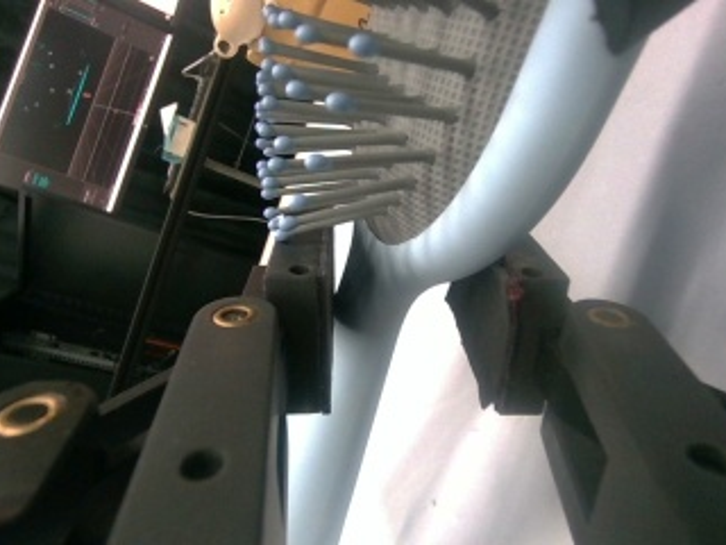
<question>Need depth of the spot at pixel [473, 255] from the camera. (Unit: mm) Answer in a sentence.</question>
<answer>The depth of the spot at pixel [473, 255] is 79 millimetres.</answer>
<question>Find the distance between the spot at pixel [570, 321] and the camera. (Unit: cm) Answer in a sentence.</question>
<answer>The distance between the lens and the spot at pixel [570, 321] is 7.5 centimetres.</answer>
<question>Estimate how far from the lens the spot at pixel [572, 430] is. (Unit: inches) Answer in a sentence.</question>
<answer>Measured from the camera, the spot at pixel [572, 430] is 3.0 inches away.</answer>
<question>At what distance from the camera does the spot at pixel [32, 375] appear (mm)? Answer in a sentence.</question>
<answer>Relative to the camera, the spot at pixel [32, 375] sits at a depth of 1352 millimetres.</answer>
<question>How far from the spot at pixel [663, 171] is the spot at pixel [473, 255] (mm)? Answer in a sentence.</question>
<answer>The spot at pixel [663, 171] lies at a distance from the spot at pixel [473, 255] of about 62 millimetres.</answer>
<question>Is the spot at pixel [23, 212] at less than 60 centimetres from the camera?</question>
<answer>No</answer>
